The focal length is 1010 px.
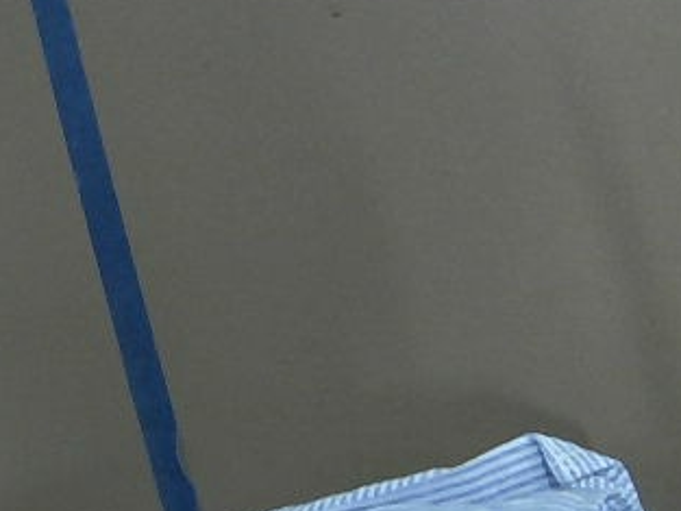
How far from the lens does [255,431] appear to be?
10.14 inches

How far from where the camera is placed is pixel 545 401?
0.251 m

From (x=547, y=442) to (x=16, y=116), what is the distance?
0.160m

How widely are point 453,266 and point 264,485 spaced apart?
0.074m

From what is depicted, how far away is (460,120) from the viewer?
25.7 cm

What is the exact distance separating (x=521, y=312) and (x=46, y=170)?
129 millimetres

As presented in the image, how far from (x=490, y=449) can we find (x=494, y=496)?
0.018 metres

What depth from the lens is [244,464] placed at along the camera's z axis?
257mm

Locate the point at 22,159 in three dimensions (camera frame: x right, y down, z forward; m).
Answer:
(-0.086, -0.026, 0.266)

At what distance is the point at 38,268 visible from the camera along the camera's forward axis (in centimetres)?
26.5

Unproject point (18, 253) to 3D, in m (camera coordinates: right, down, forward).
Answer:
(-0.087, -0.001, 0.265)

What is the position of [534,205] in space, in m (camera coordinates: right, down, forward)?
(0.048, -0.012, 0.254)

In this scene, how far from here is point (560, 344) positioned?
0.827ft

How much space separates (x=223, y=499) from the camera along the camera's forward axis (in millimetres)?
257

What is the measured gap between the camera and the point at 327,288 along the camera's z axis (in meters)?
0.258

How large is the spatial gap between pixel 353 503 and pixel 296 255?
6.4cm

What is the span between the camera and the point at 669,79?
0.253 meters

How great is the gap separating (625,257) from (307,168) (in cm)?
8.1
